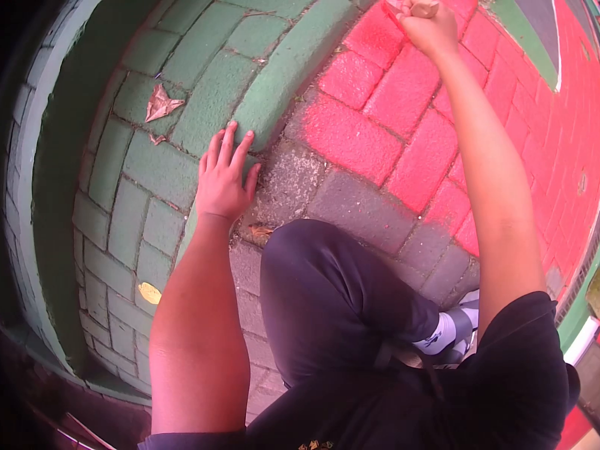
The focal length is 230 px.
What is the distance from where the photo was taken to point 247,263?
457mm

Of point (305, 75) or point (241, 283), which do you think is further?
point (241, 283)

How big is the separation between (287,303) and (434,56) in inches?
15.77

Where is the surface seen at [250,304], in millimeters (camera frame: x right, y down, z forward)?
(-114, 176, 487)

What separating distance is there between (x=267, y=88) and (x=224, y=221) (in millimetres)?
236

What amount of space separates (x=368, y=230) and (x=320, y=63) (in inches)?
13.27

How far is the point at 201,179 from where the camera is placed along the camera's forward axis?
1.212 ft

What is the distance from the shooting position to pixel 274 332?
0.356 meters

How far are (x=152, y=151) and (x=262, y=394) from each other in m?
0.734

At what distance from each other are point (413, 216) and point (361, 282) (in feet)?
0.657

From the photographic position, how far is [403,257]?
452 millimetres

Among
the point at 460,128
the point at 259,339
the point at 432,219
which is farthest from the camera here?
the point at 259,339

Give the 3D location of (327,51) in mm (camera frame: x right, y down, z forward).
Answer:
(38, -320, 336)

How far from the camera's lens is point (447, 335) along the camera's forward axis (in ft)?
1.357

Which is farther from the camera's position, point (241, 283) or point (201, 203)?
point (241, 283)

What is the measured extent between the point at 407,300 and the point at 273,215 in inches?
11.81

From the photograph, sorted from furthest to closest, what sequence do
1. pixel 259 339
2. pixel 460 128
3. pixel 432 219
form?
pixel 259 339 → pixel 432 219 → pixel 460 128

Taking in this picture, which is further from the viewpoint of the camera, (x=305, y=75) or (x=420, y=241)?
(x=420, y=241)

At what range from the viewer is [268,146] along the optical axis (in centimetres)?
39.2

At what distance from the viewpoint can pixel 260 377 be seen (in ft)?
1.843

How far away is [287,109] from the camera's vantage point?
1.218 feet

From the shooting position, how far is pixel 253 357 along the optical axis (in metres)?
0.534

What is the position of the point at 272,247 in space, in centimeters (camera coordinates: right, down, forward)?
(-3.9, 3.2, 32.8)
